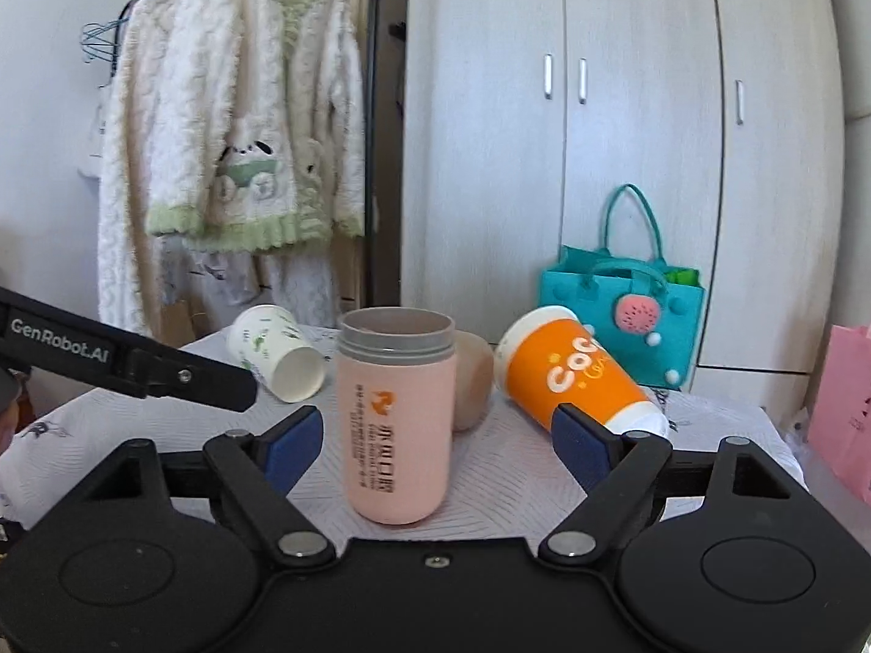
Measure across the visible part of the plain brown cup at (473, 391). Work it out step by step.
Actual size ≈ 7.1 cm
Opposite edges: (473, 428), (474, 334)
Size in pixels = sqrt((474 - 473)^2 + (428 - 334)^2) = 94 px
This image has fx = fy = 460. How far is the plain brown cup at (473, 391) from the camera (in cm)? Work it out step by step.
Depth = focal length * actual size / size in pixels = 460 * 7.1 / 94 = 34.7 cm
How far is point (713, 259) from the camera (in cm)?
84.4
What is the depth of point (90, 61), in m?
0.906
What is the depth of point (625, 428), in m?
0.255
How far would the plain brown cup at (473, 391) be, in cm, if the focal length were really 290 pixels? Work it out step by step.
Depth = focal length * actual size / size in pixels = 290 * 7.1 / 94 = 21.9 cm
